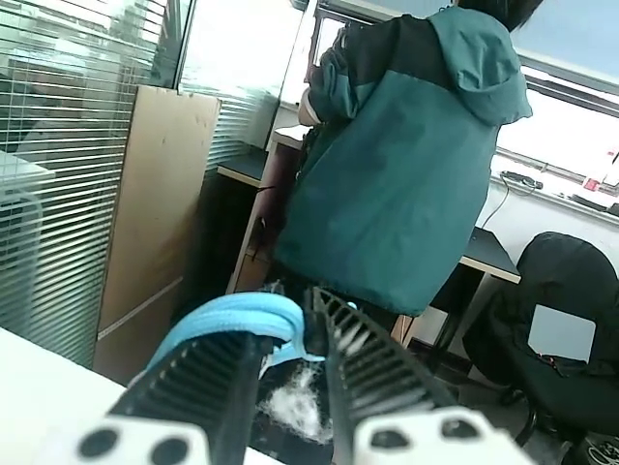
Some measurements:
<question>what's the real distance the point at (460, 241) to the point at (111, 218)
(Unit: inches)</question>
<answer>35.1</answer>
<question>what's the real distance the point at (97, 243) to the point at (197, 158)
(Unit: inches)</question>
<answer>18.2</answer>
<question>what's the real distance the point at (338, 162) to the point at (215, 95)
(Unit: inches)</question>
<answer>26.2</answer>
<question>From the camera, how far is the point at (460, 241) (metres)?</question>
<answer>1.055</answer>
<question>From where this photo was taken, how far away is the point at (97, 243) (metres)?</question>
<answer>1.124</answer>
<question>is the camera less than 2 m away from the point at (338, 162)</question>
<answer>yes</answer>
